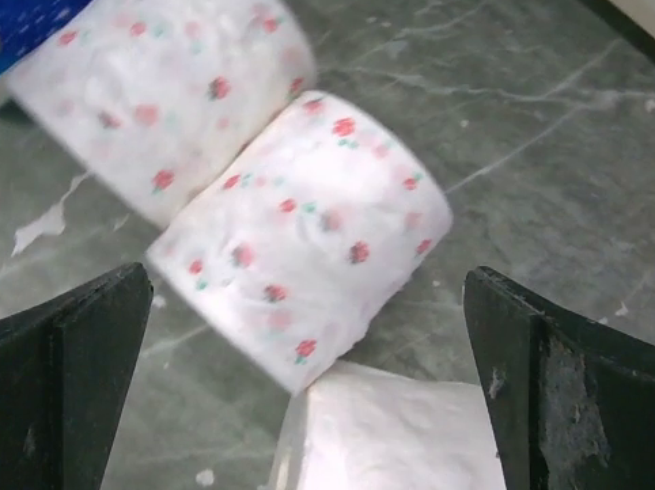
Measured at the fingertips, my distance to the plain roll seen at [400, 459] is 12.5 cm.
